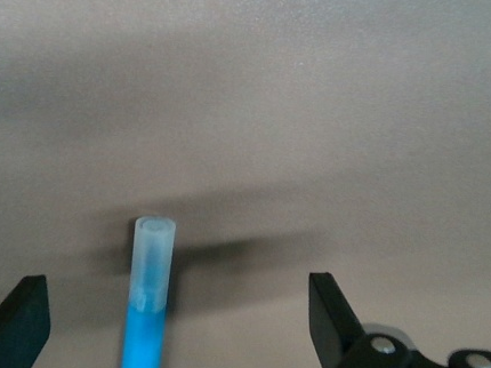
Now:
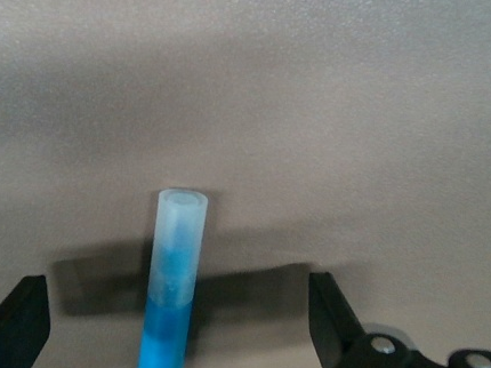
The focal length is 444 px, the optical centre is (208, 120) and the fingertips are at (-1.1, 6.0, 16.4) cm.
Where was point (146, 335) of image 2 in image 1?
[129, 336]
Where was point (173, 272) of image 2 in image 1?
[148, 285]
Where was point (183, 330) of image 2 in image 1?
[159, 331]
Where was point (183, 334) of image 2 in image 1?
[159, 334]
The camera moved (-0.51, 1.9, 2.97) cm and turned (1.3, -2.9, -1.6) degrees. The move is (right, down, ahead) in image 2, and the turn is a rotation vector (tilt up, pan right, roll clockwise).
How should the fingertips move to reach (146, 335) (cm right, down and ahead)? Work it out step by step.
Match in image 1: (129, 336)
Lens distortion: small, but there's too little parallax to triangulate reliably
Depth by eye ~ 14.5 cm
Right of the camera = (x - centre x) * depth / focal length = (146 - 208) * 14.5 / 444 = -2.0 cm
Down from the camera = (y - centre y) * depth / focal length = (335 - 120) * 14.5 / 444 = 7.0 cm
From the fingertips = (right, down, depth) - fingertips = (-2.0, 7.0, 14.5) - (-1.1, 6.0, 16.4) = (-0.9, 1.0, -1.9) cm
Between the fingers? yes
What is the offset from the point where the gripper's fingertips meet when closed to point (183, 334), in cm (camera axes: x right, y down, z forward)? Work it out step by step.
Match in image 1: (159, 334)
Lens distortion: small, but there's too little parallax to triangulate reliably
Depth by eye ~ 14.5 cm
Right of the camera = (x - centre x) * depth / focal length = (183 - 208) * 14.5 / 444 = -0.8 cm
Down from the camera = (y - centre y) * depth / focal length = (334 - 120) * 14.5 / 444 = 7.0 cm
From the fingertips = (right, down, depth) - fingertips = (-0.8, 7.0, 14.5) - (-1.1, 6.0, 16.4) = (0.3, 1.0, -1.9) cm
Between the fingers? yes
